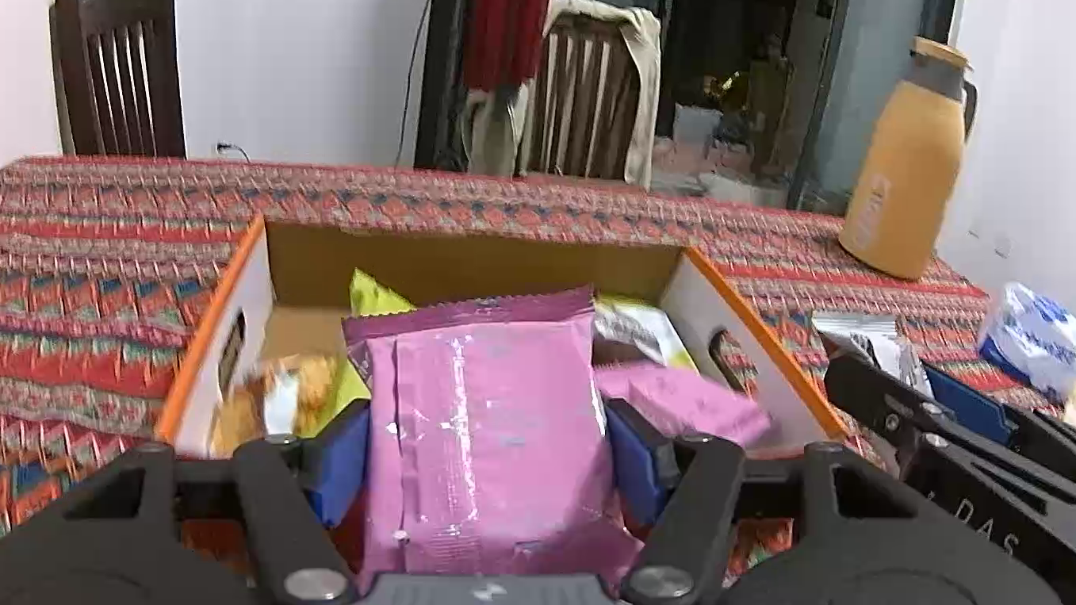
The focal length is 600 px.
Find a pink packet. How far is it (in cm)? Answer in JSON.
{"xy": [506, 486], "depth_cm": 12.4}
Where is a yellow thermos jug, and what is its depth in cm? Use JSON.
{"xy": [911, 167], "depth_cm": 59.5}
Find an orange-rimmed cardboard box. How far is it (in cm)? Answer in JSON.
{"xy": [281, 300], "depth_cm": 41.9}
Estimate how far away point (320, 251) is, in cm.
40.6
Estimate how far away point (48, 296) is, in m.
0.38
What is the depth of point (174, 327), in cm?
37.5
